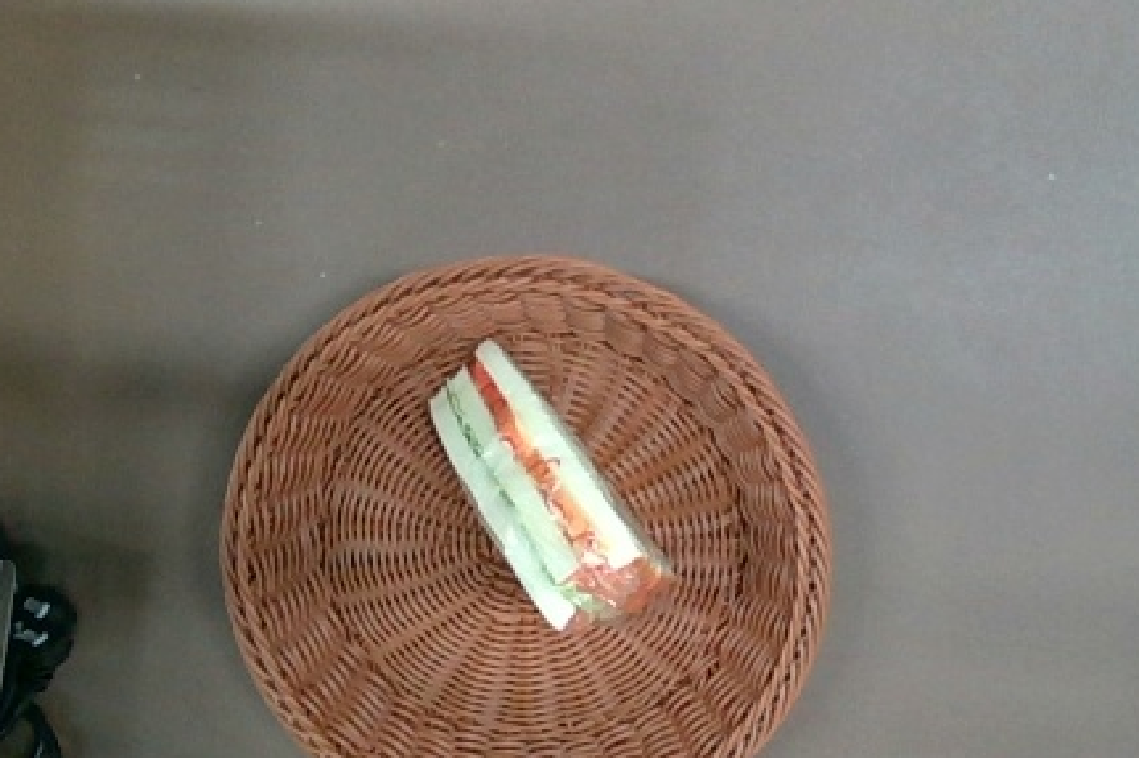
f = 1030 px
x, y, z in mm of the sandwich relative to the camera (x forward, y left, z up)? (438, 23, -31)
